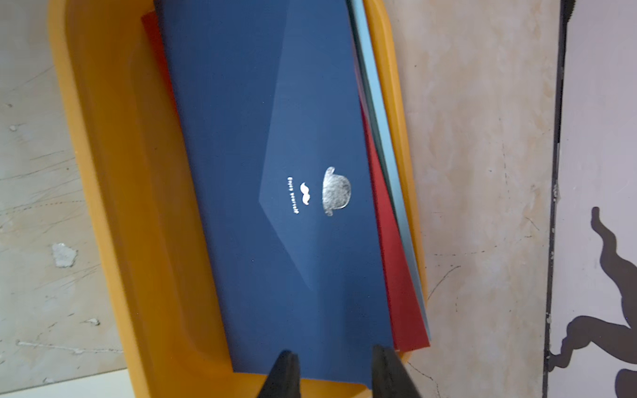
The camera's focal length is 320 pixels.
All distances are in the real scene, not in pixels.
line length the spot at pixel (458, 159) to the spot at pixel (519, 222) = 0.110 m.
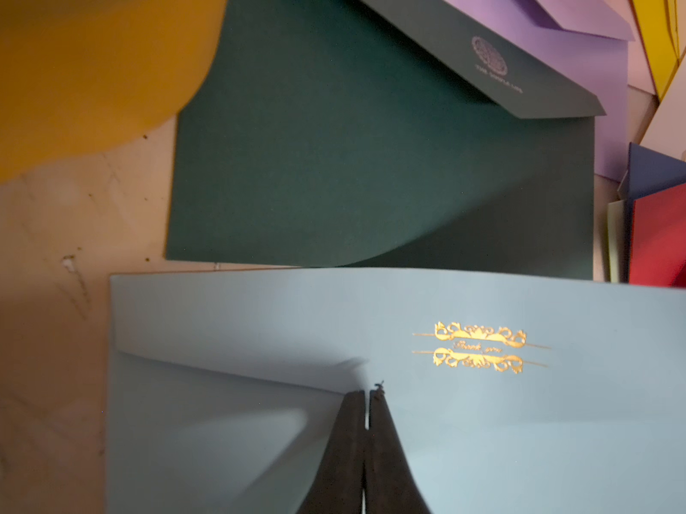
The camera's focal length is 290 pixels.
line length the spot at pixel (519, 327) to the spot at pixel (564, 264) = 0.064 m.
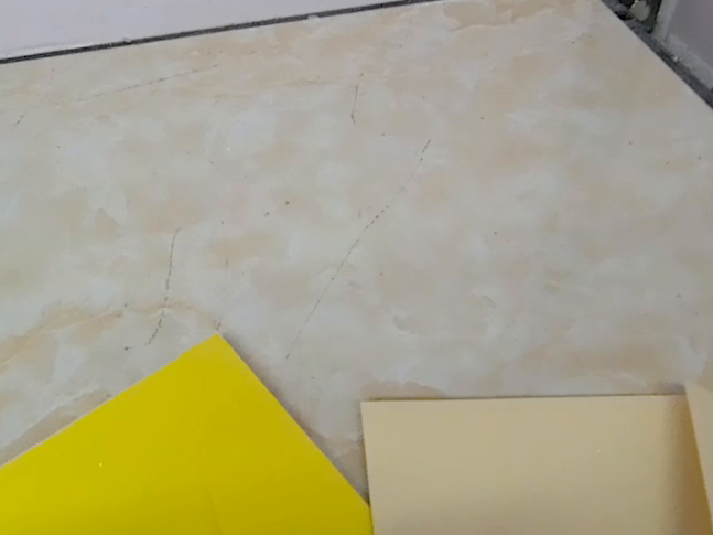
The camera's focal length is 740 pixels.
line length the spot at pixel (254, 365) to the spot at pixel (125, 289) = 0.063 m.
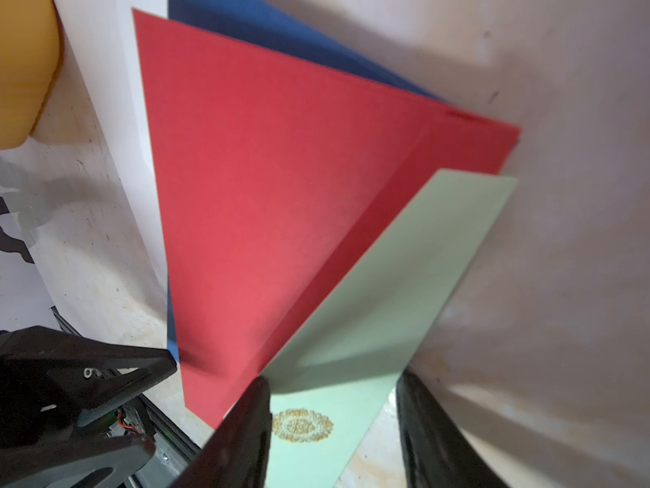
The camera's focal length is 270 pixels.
line length the spot at pixel (208, 267) to the spot at pixel (196, 353) = 0.074 m.
